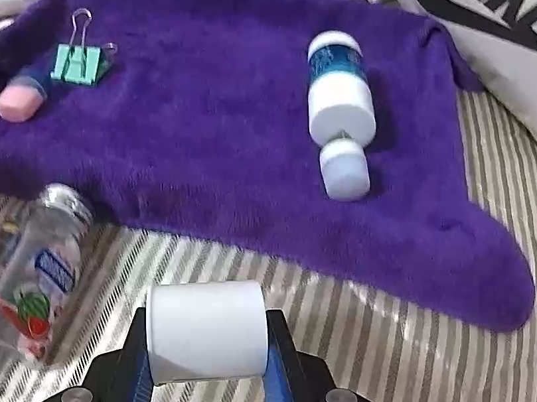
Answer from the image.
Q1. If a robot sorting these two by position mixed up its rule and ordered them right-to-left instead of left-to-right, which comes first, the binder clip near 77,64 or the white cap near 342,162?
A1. The white cap

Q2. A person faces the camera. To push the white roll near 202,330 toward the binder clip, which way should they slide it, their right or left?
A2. Right

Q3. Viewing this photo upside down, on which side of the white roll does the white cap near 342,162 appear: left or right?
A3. Left

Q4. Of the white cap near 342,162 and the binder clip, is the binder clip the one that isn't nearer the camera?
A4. Yes

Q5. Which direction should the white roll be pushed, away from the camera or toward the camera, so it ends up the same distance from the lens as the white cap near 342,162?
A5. Away from the camera

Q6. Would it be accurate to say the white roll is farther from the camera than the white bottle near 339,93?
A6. No

